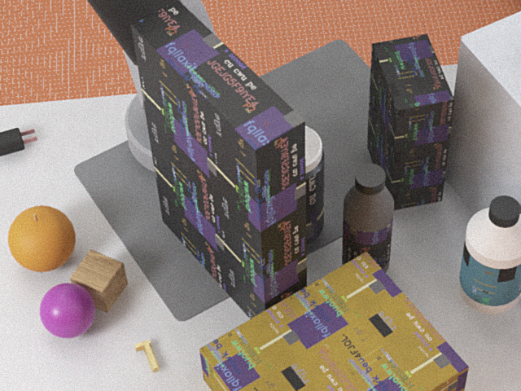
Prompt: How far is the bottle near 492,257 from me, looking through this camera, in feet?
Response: 4.1 ft.

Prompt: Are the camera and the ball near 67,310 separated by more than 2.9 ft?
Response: Yes.

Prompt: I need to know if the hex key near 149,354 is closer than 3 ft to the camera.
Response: No.

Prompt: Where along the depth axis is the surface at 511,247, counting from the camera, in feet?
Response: 4.1 ft.

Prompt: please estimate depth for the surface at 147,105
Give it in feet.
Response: 4.1 ft.

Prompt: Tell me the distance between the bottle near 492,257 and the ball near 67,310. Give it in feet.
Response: 1.4 ft.

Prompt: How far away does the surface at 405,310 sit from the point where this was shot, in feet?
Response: 4.1 ft.

